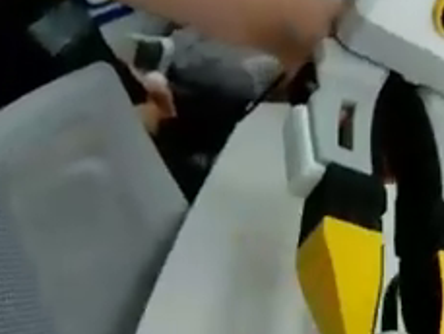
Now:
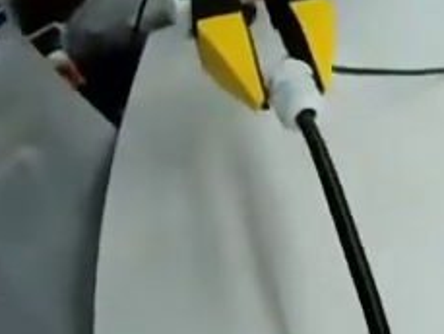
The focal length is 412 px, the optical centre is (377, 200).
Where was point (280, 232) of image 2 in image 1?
out of view
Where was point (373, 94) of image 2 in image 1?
out of view
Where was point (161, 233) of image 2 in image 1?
out of view
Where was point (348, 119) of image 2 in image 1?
hidden
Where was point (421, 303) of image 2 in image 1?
out of view
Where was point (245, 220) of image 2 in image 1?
out of view
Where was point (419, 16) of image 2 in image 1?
out of view
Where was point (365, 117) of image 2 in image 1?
out of view
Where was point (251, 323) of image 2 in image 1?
out of view
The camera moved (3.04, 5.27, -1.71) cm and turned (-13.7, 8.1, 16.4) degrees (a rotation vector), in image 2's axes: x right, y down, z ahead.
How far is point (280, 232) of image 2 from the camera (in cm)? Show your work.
Same point in image 1: out of view, so can't triangulate
Depth by eye ≈ 26.4 cm
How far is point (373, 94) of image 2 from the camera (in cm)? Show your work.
Same point in image 1: out of view, so can't triangulate
Depth by eye ≈ 37.2 cm
